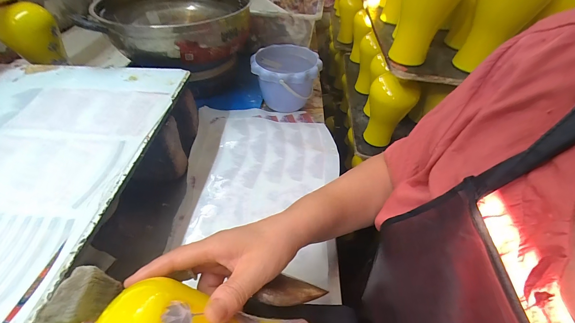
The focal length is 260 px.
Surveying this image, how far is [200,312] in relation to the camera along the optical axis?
19.6 centimetres

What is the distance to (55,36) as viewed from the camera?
536mm

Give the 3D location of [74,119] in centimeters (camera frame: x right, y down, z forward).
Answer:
(-31.8, -6.3, 39.1)

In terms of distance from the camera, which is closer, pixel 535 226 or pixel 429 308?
pixel 535 226

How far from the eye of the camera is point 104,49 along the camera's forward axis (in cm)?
73.6

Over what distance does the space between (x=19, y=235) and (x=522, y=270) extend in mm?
433

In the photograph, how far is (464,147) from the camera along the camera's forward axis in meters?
0.224

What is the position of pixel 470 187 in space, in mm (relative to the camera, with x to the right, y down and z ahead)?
(144, 21, 206)

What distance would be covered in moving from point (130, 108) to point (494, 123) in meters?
0.462

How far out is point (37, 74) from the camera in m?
0.475

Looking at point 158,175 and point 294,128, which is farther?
point 294,128

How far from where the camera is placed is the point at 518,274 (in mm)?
172

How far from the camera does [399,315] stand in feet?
0.751

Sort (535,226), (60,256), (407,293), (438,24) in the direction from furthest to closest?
(438,24) → (60,256) → (407,293) → (535,226)

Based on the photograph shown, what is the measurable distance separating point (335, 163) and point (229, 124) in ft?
0.830

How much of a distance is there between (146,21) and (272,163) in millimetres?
730

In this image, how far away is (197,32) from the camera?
19.14 inches

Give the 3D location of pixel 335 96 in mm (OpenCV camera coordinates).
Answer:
(245, -332, 1340)

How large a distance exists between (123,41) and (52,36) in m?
0.175

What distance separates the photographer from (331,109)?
1206 millimetres

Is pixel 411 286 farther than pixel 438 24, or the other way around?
pixel 438 24

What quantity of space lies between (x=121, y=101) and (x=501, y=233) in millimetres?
506

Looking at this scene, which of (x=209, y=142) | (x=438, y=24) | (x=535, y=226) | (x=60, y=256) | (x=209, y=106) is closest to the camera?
(x=535, y=226)
